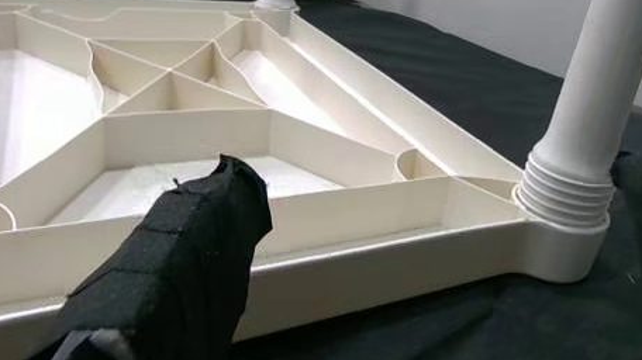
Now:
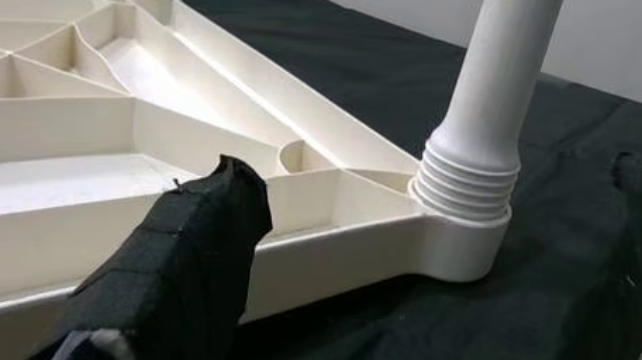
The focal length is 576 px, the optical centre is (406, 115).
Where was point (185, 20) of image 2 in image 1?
[300, 32]
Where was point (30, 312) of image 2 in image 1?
hidden
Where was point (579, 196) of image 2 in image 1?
out of view
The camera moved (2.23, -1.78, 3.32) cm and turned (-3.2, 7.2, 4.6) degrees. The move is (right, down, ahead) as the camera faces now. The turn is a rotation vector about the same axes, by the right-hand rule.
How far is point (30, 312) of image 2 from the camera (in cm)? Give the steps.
Match in image 1: hidden, so can't triangulate
Estimated depth: about 15.3 cm
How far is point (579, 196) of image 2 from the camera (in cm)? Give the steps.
Match in image 1: out of view, so can't triangulate
Estimated depth: about 38.9 cm
